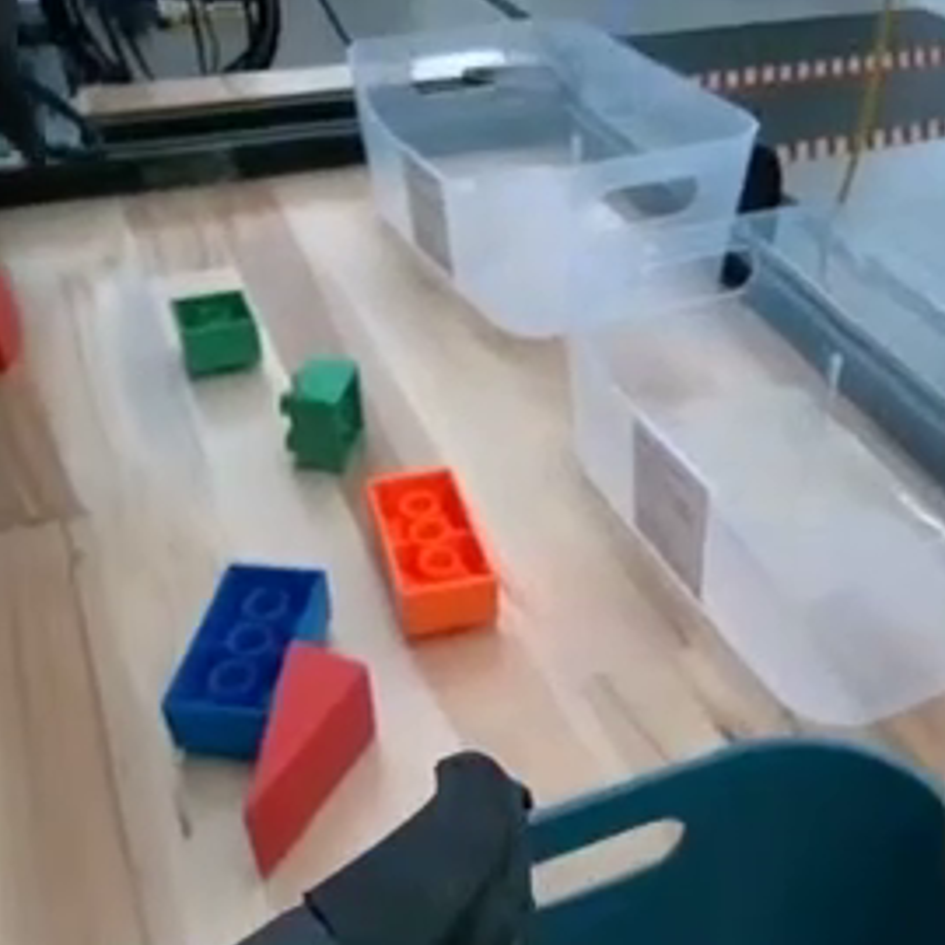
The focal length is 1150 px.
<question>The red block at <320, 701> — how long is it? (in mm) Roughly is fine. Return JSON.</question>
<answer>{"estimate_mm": 55}</answer>
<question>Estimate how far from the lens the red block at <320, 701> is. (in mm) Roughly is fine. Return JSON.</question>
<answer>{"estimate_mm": 321}</answer>
